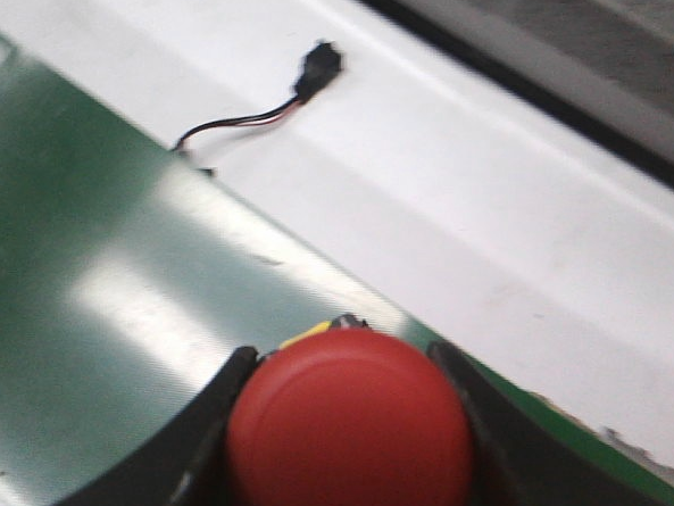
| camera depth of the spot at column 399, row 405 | 82 millimetres. |
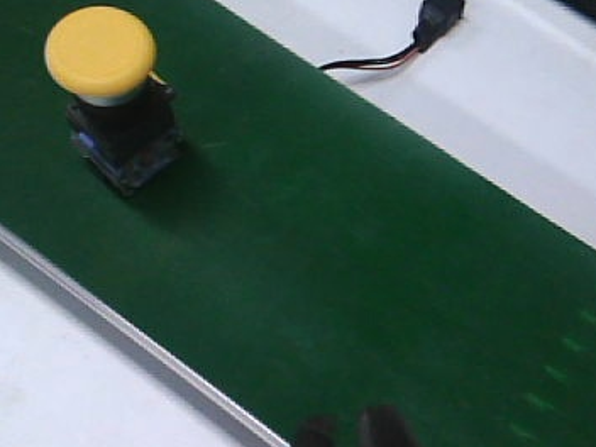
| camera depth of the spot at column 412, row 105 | 464 millimetres. |
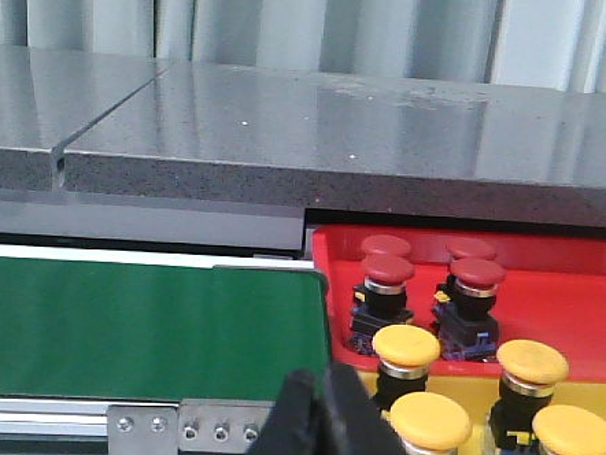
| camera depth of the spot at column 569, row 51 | 1197 millimetres. |
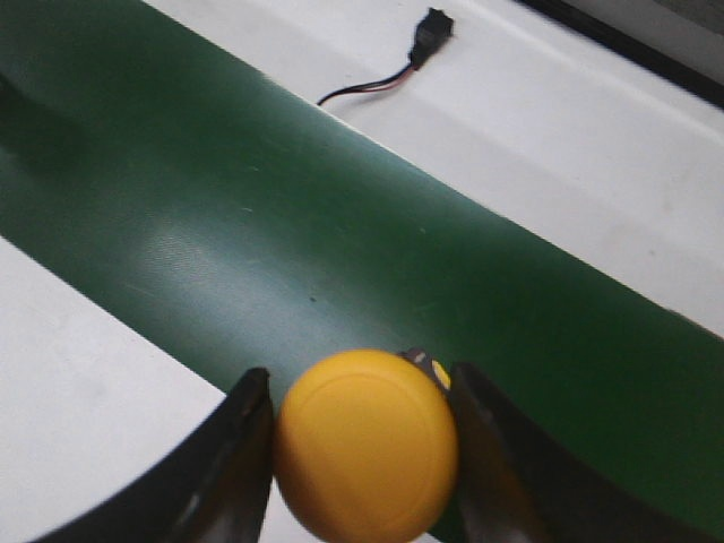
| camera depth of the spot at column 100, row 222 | 284 millimetres. |
